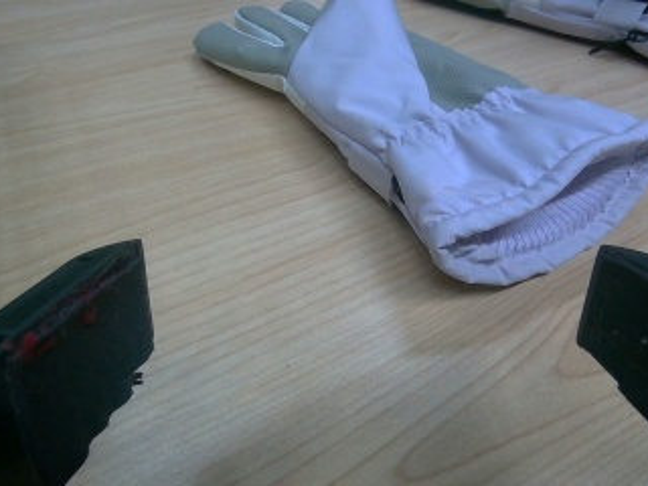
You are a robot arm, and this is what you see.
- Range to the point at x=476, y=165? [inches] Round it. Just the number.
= 6
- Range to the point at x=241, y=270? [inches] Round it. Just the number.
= 6
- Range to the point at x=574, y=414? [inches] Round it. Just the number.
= 5
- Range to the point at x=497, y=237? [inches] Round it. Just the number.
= 6
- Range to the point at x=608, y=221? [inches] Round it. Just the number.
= 7
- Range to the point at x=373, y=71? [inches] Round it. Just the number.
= 7
